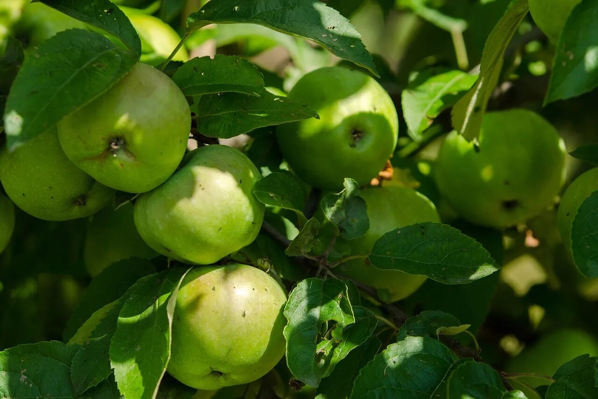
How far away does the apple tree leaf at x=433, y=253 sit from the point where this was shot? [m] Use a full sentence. From the lens, the apple tree leaf at x=433, y=253 is about 0.557 m away.
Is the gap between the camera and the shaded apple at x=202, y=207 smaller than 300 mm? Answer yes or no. no
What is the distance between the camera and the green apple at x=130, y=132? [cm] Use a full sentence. From the viewpoint of this photo, the green apple at x=130, y=132 is 47.9 cm away.
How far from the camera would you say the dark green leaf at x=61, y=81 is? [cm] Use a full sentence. The estimated depth of the dark green leaf at x=61, y=81 from the camera is 45.7 cm.
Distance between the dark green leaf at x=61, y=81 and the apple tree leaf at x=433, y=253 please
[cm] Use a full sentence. The apple tree leaf at x=433, y=253 lies at a distance from the dark green leaf at x=61, y=81 of about 24.0 cm.
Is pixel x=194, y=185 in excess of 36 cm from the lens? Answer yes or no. yes
